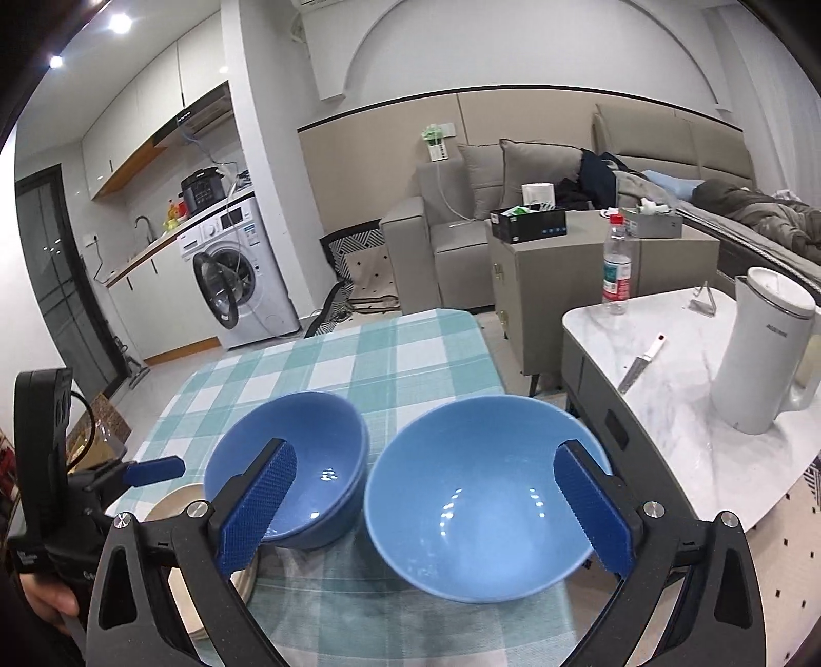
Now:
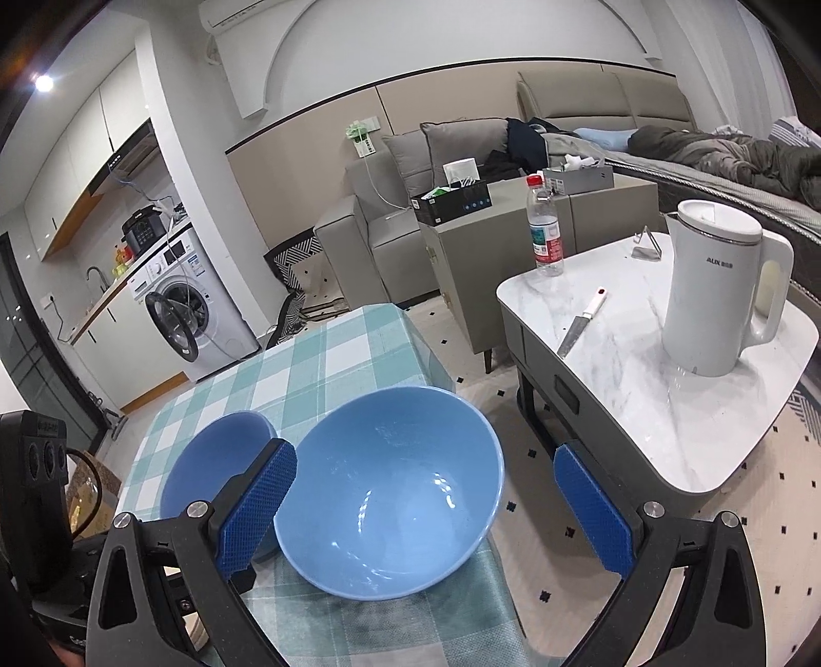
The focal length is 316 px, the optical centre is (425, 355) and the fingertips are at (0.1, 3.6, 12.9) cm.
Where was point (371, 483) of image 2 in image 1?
[457, 486]
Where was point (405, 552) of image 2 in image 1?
[482, 562]
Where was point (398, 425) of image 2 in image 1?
[492, 433]
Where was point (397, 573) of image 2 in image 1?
[472, 581]
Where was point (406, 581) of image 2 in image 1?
[480, 589]
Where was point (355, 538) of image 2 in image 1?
[436, 537]
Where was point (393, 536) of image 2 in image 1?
[470, 545]
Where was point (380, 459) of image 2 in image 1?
[468, 465]
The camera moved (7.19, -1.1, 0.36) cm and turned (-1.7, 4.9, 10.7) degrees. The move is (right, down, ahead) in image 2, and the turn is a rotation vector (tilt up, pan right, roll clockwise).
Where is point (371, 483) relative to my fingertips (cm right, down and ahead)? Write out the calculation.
Match in image 1: (457, 486)
Lens distortion: too large to triangulate
Estimated depth ≈ 25.8 cm
Right of the camera ≈ -4.7 cm
Down from the camera ≈ 11.2 cm
From the fingertips = (right, down, depth) − fingertips = (-4.7, 11.2, 25.8) − (0.1, 3.6, 12.9) = (-4.8, 7.6, 12.9) cm
Between the fingers? no
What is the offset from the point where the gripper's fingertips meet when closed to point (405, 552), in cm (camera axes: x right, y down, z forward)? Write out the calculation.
Match in image 1: (482, 562)
Lens distortion: too large to triangulate
Estimated depth ≈ 21.3 cm
Right of the camera ≈ -1.5 cm
Down from the camera ≈ 15.6 cm
From the fingertips = (right, down, depth) − fingertips = (-1.5, 15.6, 21.3) − (0.1, 3.6, 12.9) = (-1.6, 12.0, 8.4) cm
Between the fingers? no
